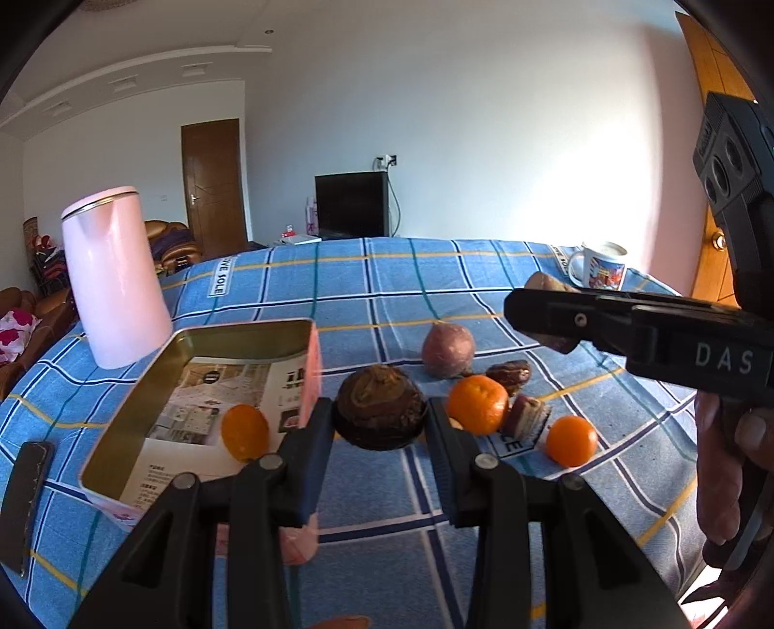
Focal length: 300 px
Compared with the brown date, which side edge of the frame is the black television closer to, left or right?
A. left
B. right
A
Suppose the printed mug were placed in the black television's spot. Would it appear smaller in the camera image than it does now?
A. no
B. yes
B
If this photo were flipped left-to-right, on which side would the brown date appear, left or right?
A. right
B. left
B
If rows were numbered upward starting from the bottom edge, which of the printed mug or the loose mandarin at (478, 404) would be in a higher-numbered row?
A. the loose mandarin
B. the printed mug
B
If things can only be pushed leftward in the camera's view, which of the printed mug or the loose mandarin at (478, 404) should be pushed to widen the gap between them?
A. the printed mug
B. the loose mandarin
B
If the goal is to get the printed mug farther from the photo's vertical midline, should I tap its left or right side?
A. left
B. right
A
